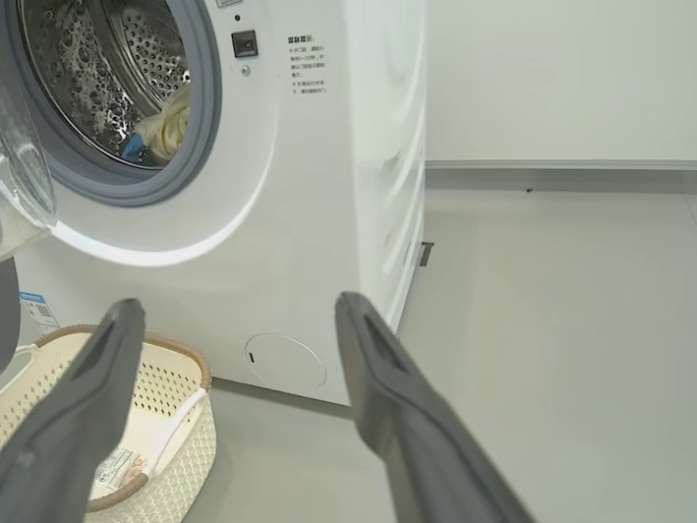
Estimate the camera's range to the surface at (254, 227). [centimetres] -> I'd estimate 50.9 centimetres.
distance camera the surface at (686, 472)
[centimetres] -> It's about 60.3 centimetres away.
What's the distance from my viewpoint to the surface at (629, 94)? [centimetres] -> The depth is 99.2 centimetres.
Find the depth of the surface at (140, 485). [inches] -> That's 16.7 inches.
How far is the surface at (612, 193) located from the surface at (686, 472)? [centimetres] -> Somewhere around 66.4 centimetres.
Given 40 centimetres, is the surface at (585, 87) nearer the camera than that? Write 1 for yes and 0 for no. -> 0
